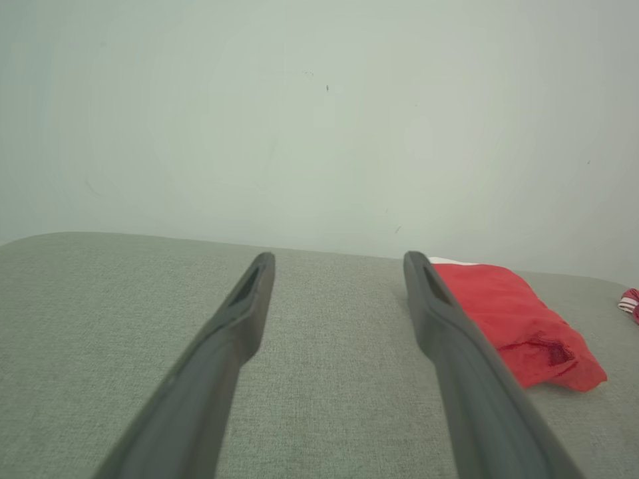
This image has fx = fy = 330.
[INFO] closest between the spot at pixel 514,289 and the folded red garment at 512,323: the folded red garment at 512,323
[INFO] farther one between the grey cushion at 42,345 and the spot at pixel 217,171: the spot at pixel 217,171
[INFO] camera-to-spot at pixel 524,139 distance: 62 cm
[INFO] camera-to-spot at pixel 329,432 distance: 23 cm
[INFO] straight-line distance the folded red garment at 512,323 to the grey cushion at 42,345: 41 cm
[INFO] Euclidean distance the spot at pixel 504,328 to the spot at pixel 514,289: 9 cm
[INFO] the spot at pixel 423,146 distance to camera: 61 cm
